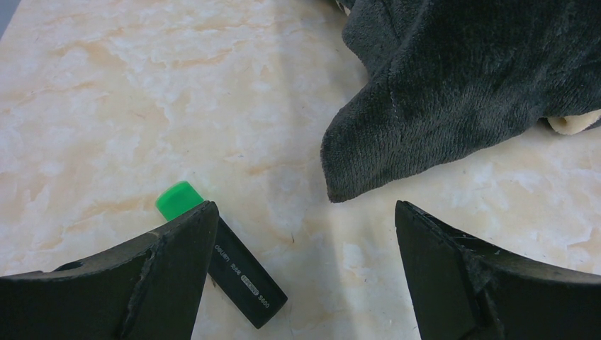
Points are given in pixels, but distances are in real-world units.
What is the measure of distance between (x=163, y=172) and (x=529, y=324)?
22.8 cm

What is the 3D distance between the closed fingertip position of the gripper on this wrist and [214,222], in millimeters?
44

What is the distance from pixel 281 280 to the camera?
191 mm

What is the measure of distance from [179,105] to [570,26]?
0.842 feet

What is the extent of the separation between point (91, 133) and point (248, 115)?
0.417 ft

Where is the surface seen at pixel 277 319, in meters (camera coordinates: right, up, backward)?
(-0.017, -0.088, -0.181)

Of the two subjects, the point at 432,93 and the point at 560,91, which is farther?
the point at 560,91

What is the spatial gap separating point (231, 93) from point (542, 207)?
256mm

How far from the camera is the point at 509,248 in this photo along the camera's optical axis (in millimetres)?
201

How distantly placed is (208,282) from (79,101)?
201 millimetres

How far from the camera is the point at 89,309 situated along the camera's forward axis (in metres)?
0.061

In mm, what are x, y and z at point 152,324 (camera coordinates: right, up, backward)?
(-44, -44, -86)

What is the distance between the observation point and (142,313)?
0.081 m

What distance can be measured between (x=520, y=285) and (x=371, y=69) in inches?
6.40

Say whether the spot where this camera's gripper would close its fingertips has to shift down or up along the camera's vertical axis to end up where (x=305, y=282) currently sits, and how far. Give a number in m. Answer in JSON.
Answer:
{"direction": "down", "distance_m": 0.051}

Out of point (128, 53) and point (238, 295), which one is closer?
point (238, 295)

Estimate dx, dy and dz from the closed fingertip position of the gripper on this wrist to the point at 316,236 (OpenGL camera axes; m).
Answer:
(0.007, -0.025, -0.056)

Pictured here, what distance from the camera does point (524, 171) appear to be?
9.04 inches

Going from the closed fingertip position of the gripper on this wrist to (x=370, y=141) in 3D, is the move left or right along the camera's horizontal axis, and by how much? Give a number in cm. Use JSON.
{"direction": "right", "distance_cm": 3.1}

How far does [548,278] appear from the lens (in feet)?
0.200

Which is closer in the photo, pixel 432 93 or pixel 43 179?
pixel 432 93

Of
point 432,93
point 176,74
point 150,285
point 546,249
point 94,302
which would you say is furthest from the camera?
point 176,74

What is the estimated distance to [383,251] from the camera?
20.0cm

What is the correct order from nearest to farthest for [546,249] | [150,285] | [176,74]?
[150,285], [546,249], [176,74]

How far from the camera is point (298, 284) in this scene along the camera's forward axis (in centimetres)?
19.0

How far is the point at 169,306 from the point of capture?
97mm

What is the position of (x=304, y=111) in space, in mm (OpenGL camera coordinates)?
(-1, 49, -257)
